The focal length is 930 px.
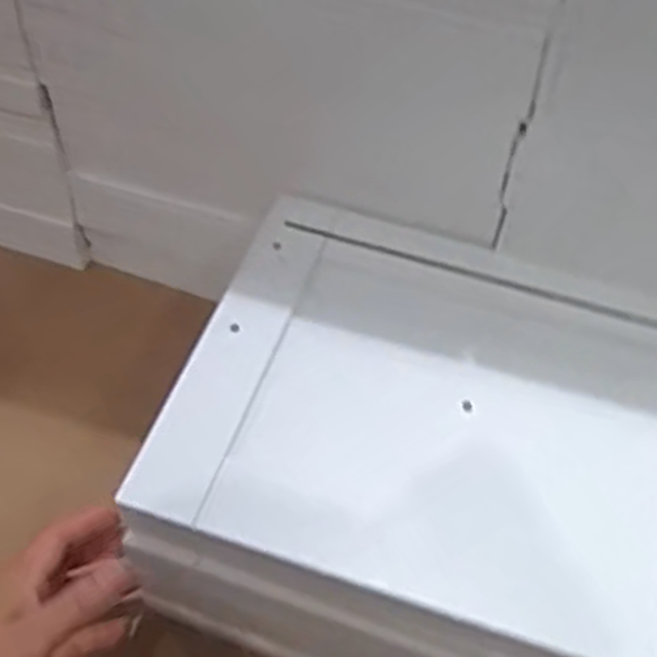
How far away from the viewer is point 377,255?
53.9 centimetres

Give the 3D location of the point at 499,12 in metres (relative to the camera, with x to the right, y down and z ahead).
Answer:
(0.080, -0.149, 0.423)

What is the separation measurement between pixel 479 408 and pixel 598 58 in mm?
183

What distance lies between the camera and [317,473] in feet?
1.484

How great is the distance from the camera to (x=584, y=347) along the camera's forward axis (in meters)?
0.506

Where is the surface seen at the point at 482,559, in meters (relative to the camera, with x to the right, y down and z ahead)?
(0.071, 0.104, 0.433)

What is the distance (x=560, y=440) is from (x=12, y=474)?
333mm

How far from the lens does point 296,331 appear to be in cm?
50.5

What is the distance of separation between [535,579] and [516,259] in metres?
0.188

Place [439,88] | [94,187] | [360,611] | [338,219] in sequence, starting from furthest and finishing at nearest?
1. [94,187]
2. [338,219]
3. [439,88]
4. [360,611]

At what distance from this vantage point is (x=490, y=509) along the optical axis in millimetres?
446

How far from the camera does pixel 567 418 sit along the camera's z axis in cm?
47.7

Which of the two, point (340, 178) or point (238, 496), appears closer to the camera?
point (238, 496)

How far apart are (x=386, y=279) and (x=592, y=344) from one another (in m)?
0.119

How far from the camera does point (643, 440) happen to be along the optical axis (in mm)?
468

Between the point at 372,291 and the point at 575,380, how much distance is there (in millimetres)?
120

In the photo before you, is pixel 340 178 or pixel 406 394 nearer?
pixel 406 394

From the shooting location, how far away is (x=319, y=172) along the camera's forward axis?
1.829 ft

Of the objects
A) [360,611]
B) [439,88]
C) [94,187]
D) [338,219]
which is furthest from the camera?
[94,187]

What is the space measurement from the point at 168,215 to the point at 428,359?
230 mm

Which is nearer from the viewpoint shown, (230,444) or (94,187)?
(230,444)

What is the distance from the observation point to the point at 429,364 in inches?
19.50

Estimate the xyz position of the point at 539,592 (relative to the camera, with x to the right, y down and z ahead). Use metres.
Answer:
(0.095, 0.117, 0.425)
